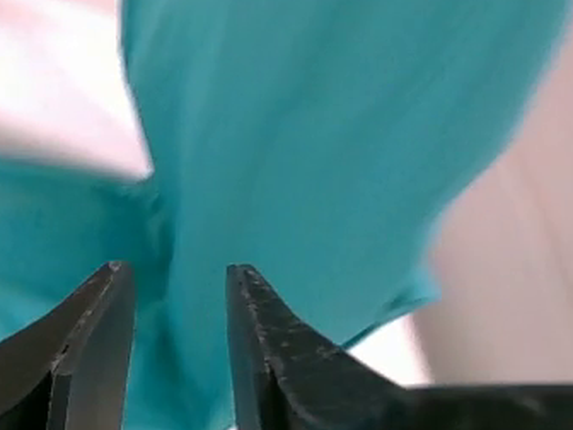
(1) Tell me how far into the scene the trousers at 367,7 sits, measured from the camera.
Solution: 10.4 inches
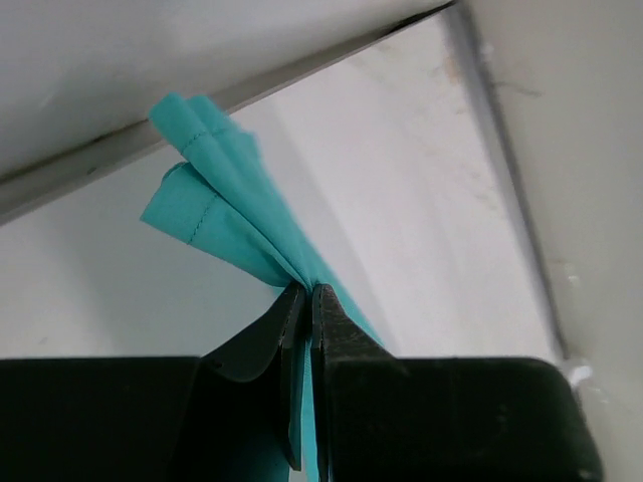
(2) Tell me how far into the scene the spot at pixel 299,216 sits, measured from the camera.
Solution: 13.4 inches
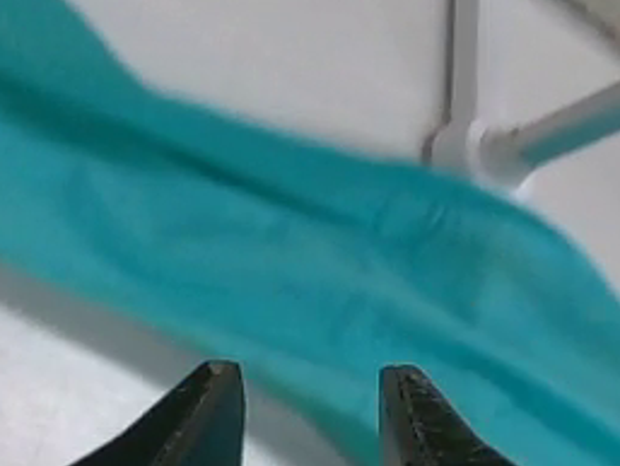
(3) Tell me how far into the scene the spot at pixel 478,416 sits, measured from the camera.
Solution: 18.5 inches
